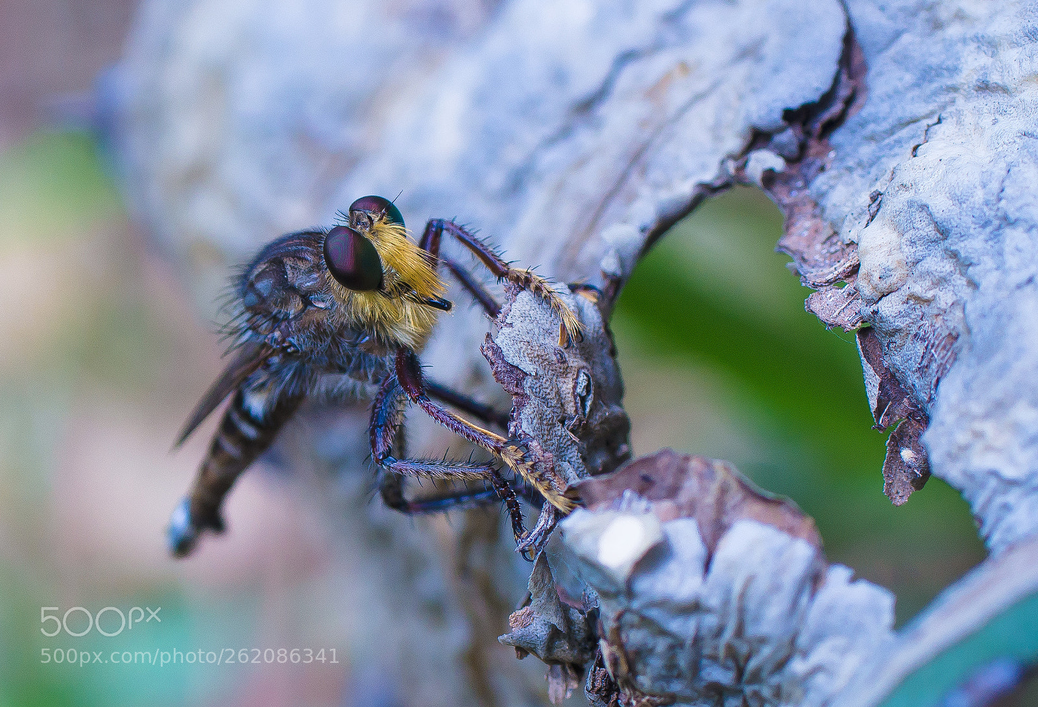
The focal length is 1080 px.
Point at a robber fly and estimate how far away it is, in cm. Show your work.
Position in the image: (361, 342)
Endpoints: (187, 421), (558, 296)
Size in the image = √((558 - 187)² + (421 - 296)²) = 391 px
True size ≈ 1.8 cm
Distance = focal length × true size / size in the image = 1080 × 1.8 / 391 = 5.0 cm
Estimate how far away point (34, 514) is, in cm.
7.2
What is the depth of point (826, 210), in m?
0.041
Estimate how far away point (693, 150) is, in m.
0.045
